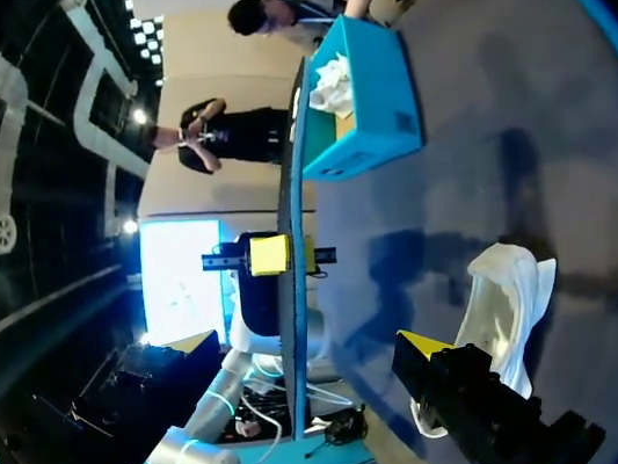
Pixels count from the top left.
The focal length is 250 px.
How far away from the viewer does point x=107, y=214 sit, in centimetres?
351.6 centimetres
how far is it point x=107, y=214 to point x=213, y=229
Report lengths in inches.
143.3 inches
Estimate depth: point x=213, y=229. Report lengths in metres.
1.757 metres
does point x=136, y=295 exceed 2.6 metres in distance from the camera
yes
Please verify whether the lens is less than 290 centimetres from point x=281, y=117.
yes
